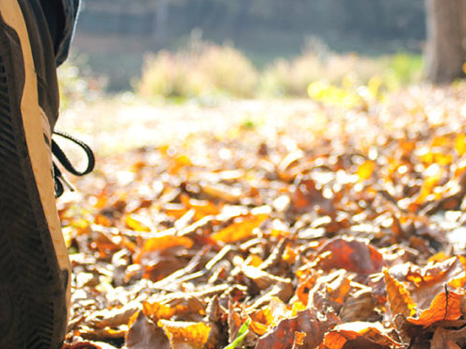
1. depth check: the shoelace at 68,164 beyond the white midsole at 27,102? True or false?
true
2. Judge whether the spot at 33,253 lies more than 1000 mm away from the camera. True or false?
false
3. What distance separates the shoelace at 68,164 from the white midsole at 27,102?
Estimated: 125 mm.
